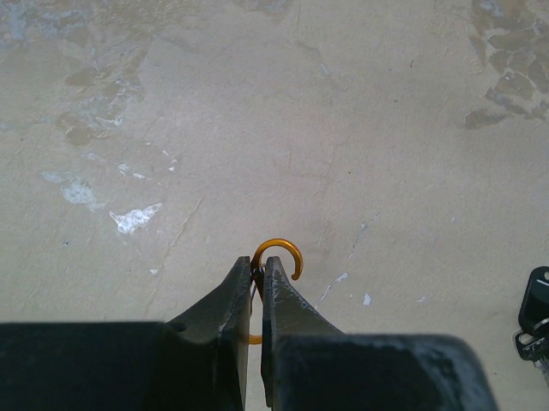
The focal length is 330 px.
Prompt: Is the distance from the camera to the spot at [107, 175] greater than the distance to the spot at [36, 381]?
Response: yes

Prompt: Tell me the distance from the camera to the spot at [165, 311]. Use cm. Reply in plain English.
Response: Judging by eye, the spot at [165, 311] is 20.2 centimetres from the camera.

Prompt: How far from the camera would you say the spot at [231, 134] is in cm? Reply in plain English.
Response: Measured from the camera, the spot at [231, 134] is 21.7 centimetres away.

Prompt: how about the spot at [489, 199], is it farther than 40 centimetres from the camera
Response: no

Prompt: What is the distance between the camera and the spot at [171, 289] in cm? Reply in plain English.
Response: The spot at [171, 289] lies at roughly 20.4 centimetres from the camera.

Prompt: Say the depth of the spot at [208, 185]. Use cm. Reply in plain English.
Response: The depth at the spot at [208, 185] is 21.2 centimetres.

